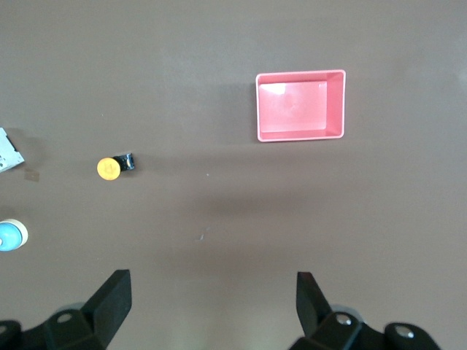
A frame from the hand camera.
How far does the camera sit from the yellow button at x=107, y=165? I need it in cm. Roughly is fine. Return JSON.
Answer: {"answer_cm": 48}
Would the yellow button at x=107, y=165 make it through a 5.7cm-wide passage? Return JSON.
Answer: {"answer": true}
